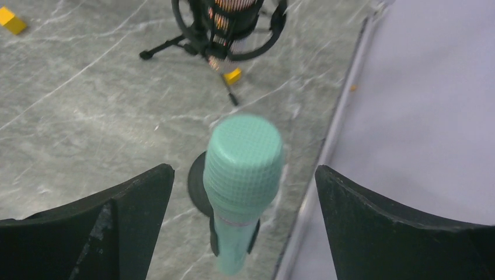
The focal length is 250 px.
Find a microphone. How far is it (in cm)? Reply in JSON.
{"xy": [244, 160], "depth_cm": 11.5}
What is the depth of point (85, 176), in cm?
38.2
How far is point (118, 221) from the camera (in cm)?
9.2
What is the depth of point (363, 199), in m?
0.090
